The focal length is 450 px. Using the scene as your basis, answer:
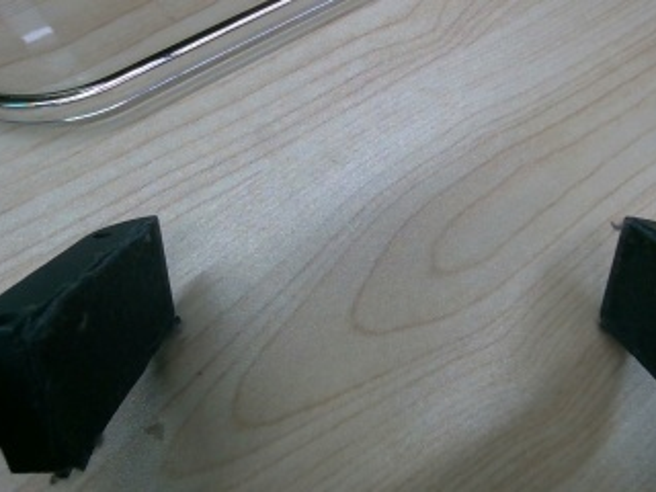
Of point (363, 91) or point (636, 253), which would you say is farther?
point (363, 91)

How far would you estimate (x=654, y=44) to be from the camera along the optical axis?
6.30 inches

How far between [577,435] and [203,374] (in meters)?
0.101

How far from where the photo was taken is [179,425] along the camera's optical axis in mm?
118

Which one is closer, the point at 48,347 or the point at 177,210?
the point at 48,347

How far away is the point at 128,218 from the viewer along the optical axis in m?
0.139

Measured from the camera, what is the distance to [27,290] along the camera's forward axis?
6.5 centimetres

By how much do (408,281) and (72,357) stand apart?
0.088 m

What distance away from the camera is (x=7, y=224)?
0.139 metres

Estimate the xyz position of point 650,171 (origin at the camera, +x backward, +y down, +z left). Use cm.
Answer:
(-14.1, -2.5, -10.8)

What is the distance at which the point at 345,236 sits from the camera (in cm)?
13.5

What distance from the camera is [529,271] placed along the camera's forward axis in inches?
5.09

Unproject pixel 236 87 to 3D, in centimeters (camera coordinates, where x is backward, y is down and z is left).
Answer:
(-15.5, -5.5, 3.1)

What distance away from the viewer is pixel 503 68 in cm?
15.7

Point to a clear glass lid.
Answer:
[105, 78]

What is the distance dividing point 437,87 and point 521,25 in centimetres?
4.6

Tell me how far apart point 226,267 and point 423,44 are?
0.107m

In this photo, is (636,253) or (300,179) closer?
(636,253)
